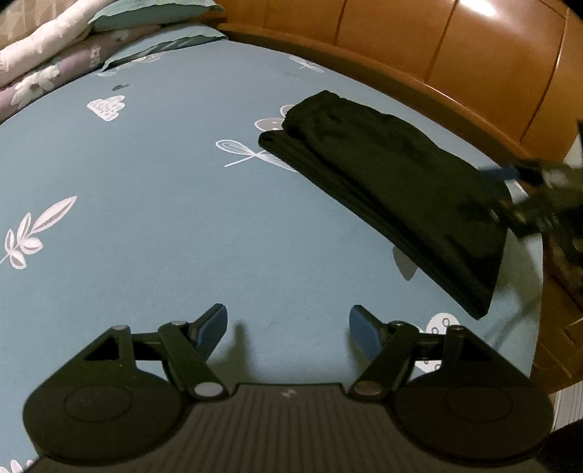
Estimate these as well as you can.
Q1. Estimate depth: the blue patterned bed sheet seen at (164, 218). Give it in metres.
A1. 0.233 metres

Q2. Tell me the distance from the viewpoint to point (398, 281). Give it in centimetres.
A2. 23.0 centimetres

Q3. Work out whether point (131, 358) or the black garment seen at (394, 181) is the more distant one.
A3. the black garment seen at (394, 181)

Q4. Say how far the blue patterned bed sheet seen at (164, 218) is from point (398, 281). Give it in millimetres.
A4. 224 millimetres

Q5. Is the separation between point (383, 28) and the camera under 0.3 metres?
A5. no

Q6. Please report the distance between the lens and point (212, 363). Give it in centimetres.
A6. 16.6 centimetres

